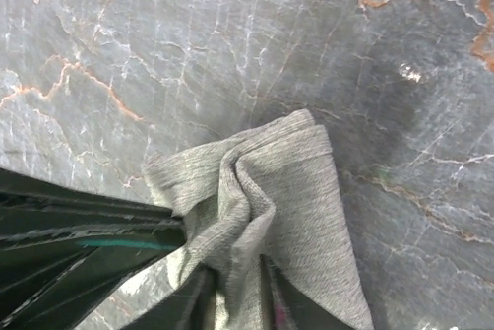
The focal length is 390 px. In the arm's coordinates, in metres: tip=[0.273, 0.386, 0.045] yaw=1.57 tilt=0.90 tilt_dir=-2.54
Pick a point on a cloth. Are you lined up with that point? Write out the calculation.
Cloth: at (255, 192)
Spot straight below the gripper: (238, 264)
Error right in the image ≈ 0.010 m
Error up in the image ≈ 0.029 m
Image right, in the arm's axes = (cos(yaw), sin(yaw)) = (cos(1.57), sin(1.57)) = (0.001, 1.000)
Image up, in the arm's axes = (-sin(yaw), cos(yaw)) = (-1.000, 0.001)
Move = error right · image right + error up · image up = 0.010 · (0.001, 1.000) + 0.029 · (-1.000, 0.001) = (-0.029, 0.010) m
Target = tip + move = (0.273, 0.386) + (-0.029, 0.010) = (0.244, 0.396) m
Distance to move = √((-0.029)² + 0.010²) = 0.031 m
Lined up (within 0.02 m)? 0.031 ≥ 0.02, so no
